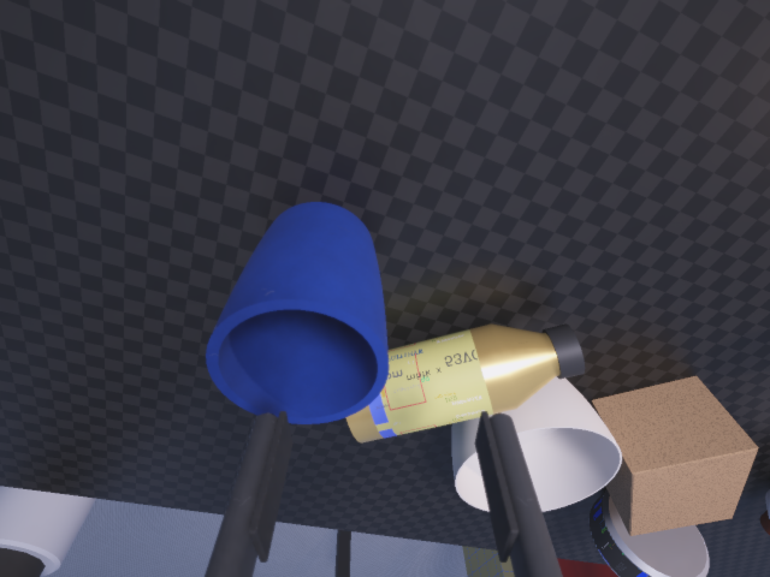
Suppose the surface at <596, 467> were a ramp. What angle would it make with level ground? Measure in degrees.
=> approximately 86°
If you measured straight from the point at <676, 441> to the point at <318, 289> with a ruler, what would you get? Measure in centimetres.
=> approximately 26.9 cm
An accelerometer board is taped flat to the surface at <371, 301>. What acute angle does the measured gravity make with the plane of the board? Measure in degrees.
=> approximately 1°
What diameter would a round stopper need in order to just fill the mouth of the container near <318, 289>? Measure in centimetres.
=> approximately 5.9 cm
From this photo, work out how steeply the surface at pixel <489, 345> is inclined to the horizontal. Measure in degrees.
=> approximately 79°
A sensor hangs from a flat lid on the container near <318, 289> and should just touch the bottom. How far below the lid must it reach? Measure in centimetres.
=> approximately 8.1 cm
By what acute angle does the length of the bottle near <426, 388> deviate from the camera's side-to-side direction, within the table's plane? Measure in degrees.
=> approximately 18°
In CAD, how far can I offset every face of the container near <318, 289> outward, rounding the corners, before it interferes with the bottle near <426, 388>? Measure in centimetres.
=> approximately 3.7 cm
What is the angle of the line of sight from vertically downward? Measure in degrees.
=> approximately 36°
